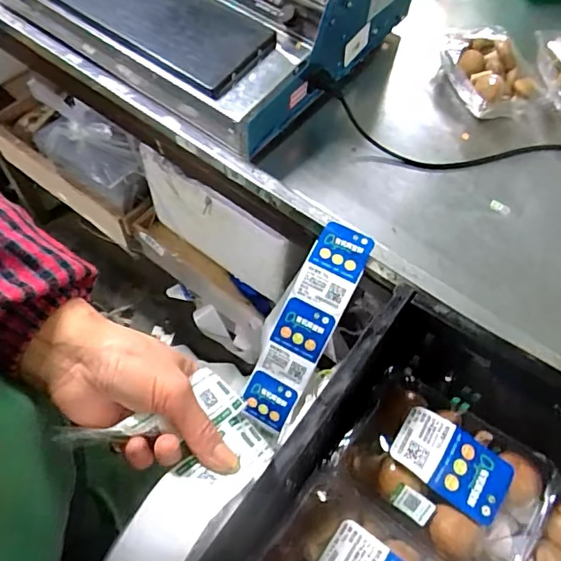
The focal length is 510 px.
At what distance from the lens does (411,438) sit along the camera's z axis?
0.447 meters

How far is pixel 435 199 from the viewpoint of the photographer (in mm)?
671

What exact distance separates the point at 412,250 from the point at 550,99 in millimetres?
368

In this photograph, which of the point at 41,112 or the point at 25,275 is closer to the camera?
the point at 25,275

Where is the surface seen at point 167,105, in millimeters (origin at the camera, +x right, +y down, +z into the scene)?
(-146, -227, 662)

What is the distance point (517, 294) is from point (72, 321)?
1.616 ft

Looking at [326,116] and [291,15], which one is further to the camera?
[326,116]

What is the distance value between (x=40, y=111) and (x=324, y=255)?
0.773 meters

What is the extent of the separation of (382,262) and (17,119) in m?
0.868

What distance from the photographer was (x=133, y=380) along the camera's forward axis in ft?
0.982

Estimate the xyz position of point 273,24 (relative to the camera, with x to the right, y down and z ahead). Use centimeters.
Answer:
(-0.8, -32.3, 64.2)

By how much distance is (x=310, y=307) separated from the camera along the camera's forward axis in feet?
1.895

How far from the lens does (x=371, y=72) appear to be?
808 mm

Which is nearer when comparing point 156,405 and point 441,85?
point 156,405

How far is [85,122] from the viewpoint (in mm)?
866

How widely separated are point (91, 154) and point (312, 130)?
0.396m

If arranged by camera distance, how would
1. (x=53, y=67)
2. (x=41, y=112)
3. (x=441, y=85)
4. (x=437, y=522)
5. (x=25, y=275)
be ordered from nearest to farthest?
1. (x=25, y=275)
2. (x=437, y=522)
3. (x=53, y=67)
4. (x=441, y=85)
5. (x=41, y=112)

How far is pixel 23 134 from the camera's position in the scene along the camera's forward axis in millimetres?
1067

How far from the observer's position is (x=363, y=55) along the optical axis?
768 mm

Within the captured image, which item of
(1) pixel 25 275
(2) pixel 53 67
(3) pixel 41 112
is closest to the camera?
(1) pixel 25 275

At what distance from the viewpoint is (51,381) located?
0.305 m

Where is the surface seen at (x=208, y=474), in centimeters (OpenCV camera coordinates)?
(-4.5, 12.0, 31.6)

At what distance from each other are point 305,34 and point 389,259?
312 mm
